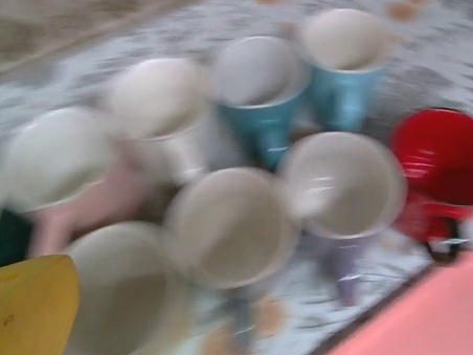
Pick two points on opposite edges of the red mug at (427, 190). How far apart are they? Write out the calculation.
Real size: about 11.1 cm
Endpoints: (403, 232), (471, 117)
Apparent size = sqrt((471 - 403)^2 + (232 - 117)^2) = 134 px
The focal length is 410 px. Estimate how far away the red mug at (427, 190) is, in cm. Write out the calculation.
Distance from the camera = focal length * real size / apparent size = 410 * 11.1 / 134 = 34.0 cm
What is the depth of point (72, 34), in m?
0.536
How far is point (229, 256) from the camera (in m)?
0.272
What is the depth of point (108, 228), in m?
0.264
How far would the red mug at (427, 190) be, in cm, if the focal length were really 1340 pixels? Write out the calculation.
Distance from the camera = focal length * real size / apparent size = 1340 * 11.1 / 134 = 111.0 cm
